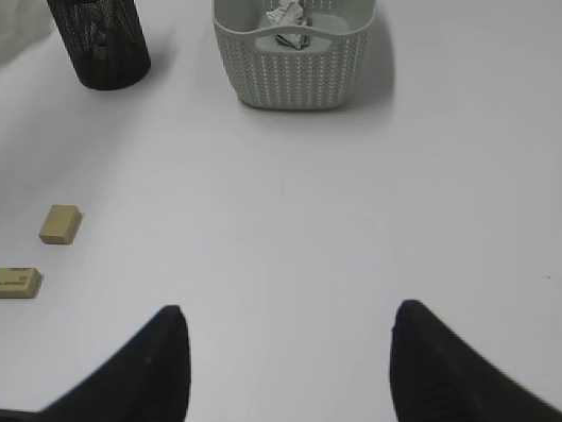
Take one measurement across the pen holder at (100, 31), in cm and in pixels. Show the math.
Real span ≈ 7.4 cm
Edges: (66, 49), (140, 28)
Apparent span = √((140 − 66)² + (49 − 28)²) = 77 px
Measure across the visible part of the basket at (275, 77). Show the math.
Real span ≈ 12.8 cm
Edges: (222, 55), (365, 55)
Apparent span = 365 − 222 = 143 px
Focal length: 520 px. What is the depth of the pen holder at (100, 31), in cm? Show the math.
Distance from the camera = focal length × real span ÷ apparent span = 520 × 7.4 ÷ 77 = 50.0 cm
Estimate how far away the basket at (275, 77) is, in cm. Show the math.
Distance from the camera = focal length × real span ÷ apparent span = 520 × 12.8 ÷ 143 = 46.5 cm
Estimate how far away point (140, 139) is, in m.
0.492
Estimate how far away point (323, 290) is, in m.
0.389
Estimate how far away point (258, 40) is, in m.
0.572
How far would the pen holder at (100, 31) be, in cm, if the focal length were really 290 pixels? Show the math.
Distance from the camera = focal length × real span ÷ apparent span = 290 × 7.4 ÷ 77 = 27.9 cm
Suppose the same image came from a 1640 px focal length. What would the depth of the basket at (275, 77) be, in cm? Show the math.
Distance from the camera = focal length × real span ÷ apparent span = 1640 × 12.8 ÷ 143 = 146.8 cm
